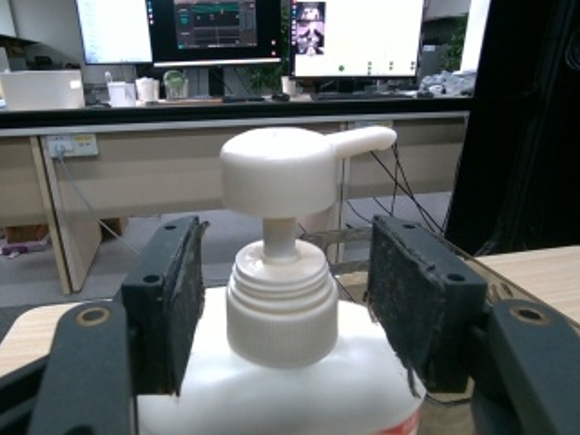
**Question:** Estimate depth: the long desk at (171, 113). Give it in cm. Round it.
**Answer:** 99

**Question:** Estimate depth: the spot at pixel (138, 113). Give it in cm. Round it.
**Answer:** 96

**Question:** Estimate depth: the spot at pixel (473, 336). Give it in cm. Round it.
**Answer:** 7

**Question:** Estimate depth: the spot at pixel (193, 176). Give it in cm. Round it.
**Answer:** 157

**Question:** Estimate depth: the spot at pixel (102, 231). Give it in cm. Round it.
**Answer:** 211

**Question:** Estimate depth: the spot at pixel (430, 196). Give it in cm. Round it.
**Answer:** 194

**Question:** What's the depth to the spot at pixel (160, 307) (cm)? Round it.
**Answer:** 7

